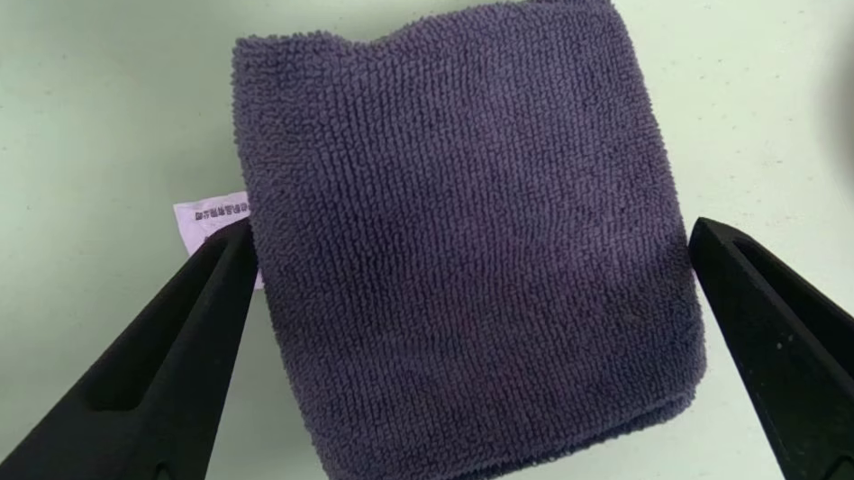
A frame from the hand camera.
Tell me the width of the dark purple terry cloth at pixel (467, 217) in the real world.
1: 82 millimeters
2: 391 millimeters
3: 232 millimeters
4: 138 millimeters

1

